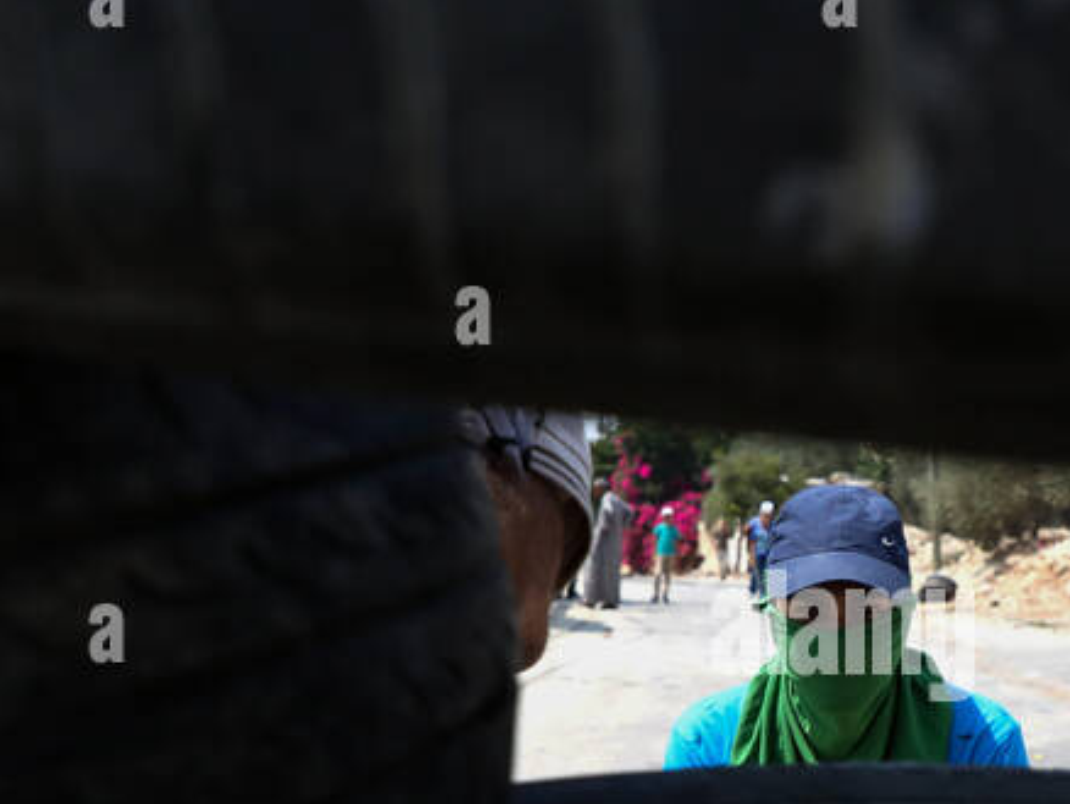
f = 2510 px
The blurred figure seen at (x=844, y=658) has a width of 0.36 m.
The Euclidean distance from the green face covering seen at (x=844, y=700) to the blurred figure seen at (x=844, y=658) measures 0.05 m.
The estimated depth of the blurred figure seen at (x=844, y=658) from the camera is 3.27 m.
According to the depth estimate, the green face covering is 3.27 m from the camera.
